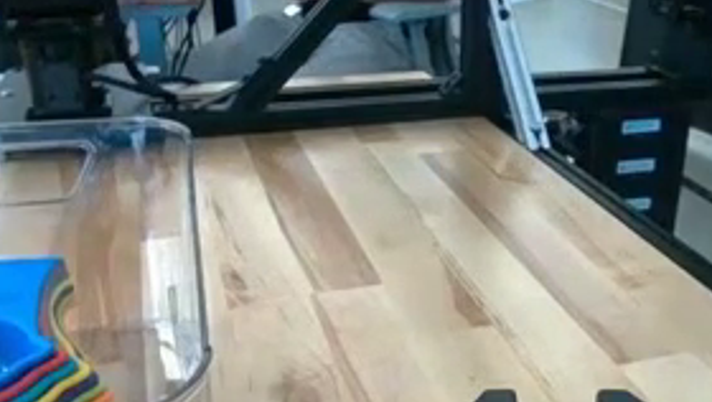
Question: i need the depth for the point at (270,390)
Answer: 39.1cm

Question: Give me the range from the camera to the point at (301,54).
Answer: 74.2cm

Question: Depth-wise, the point at (24,44) or the point at (176,225): which comes first?
Answer: the point at (176,225)

Question: I want to know how far the point at (141,87) is from the camera.
Answer: 74.3cm

Question: At what distance from the camera does the point at (21,49) appear?
Answer: 70.8cm

Question: Using depth, how far is the point at (141,87) from the point at (24,44)?
Answer: 9.0cm

Question: distance from camera to the point at (443,159)?
Answer: 69.0cm

